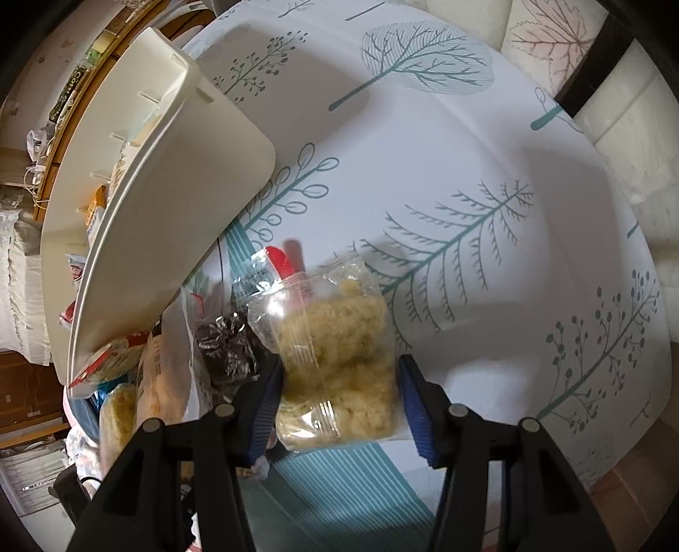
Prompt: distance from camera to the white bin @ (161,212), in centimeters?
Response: Close to 9.7 centimeters.

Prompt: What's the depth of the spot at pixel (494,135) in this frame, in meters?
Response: 0.108 meters.

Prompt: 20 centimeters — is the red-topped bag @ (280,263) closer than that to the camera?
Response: yes

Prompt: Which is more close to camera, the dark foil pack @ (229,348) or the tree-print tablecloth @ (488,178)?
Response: That would be the tree-print tablecloth.

